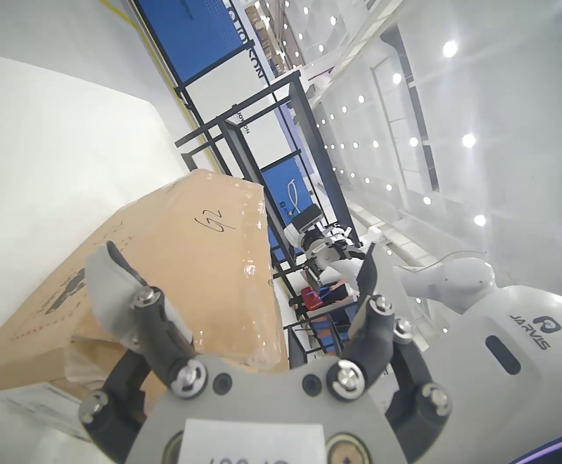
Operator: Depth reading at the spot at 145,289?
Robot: Looks like 0.08 m.
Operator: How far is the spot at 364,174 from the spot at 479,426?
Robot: It's about 6.50 m.
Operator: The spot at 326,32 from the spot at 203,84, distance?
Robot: That's roughly 3.64 m.
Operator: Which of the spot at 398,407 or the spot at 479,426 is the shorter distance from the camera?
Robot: The spot at 398,407 is nearer.
